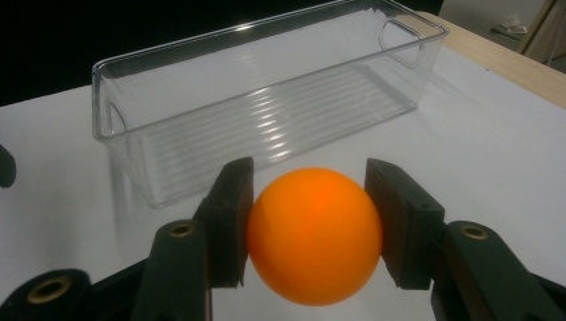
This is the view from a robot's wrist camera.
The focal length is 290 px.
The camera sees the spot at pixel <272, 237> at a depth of 7 centimetres.
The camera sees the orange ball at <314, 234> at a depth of 6 centimetres.
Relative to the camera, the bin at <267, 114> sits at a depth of 20 centimetres.
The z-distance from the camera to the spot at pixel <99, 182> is 24 centimetres.
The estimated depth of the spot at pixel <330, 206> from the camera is 6 centimetres.
